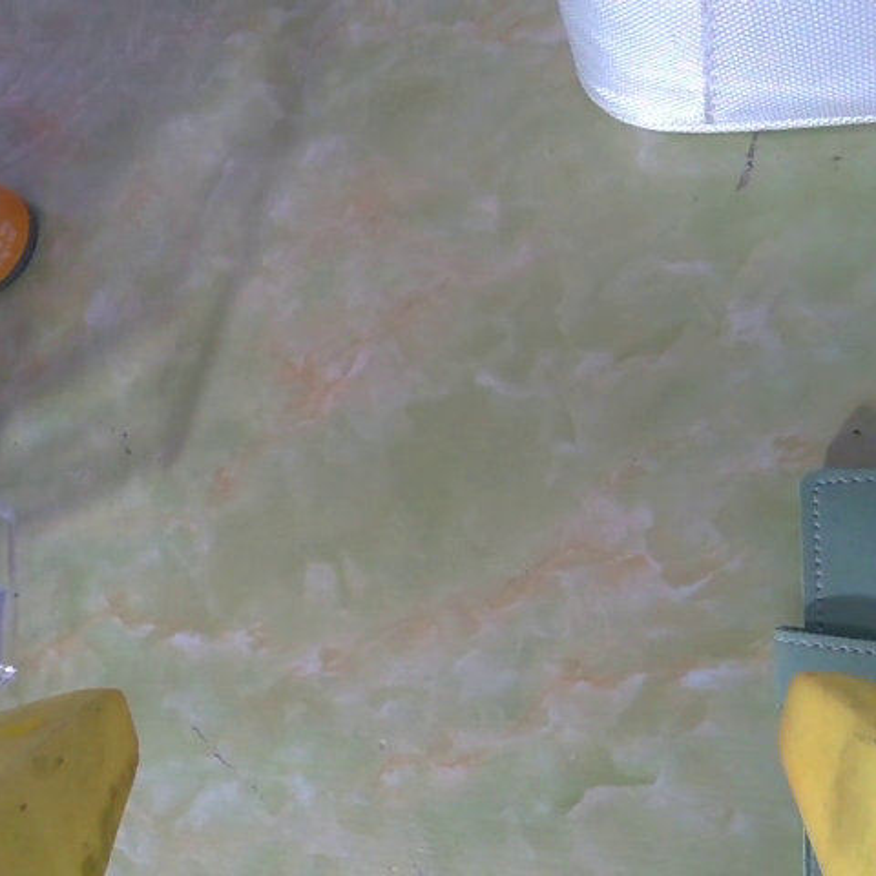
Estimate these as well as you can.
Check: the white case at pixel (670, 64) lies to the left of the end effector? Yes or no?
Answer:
No
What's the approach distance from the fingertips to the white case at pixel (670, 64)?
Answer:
155 millimetres
